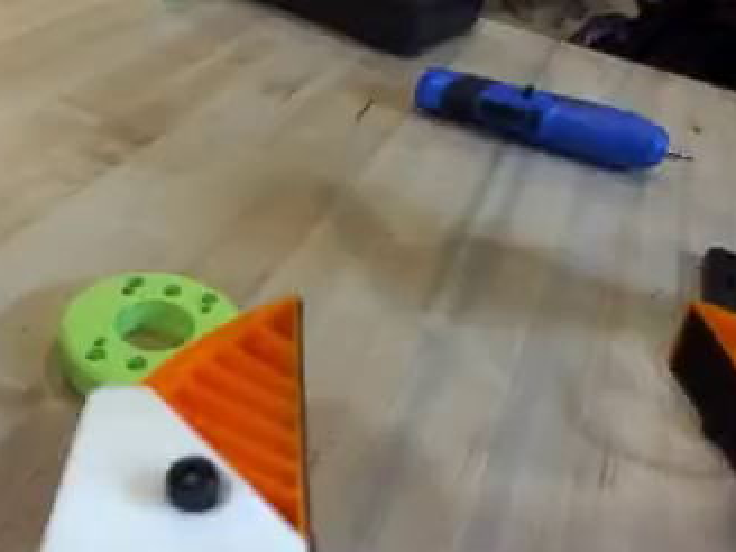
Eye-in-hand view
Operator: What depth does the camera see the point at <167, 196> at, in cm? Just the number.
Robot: 51.3
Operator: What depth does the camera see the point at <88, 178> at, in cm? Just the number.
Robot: 51.0
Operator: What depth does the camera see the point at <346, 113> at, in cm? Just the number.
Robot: 67.3
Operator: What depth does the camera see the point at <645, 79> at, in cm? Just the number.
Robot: 90.0
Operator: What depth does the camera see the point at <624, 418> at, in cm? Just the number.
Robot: 43.7
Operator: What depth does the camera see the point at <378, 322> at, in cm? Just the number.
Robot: 45.6
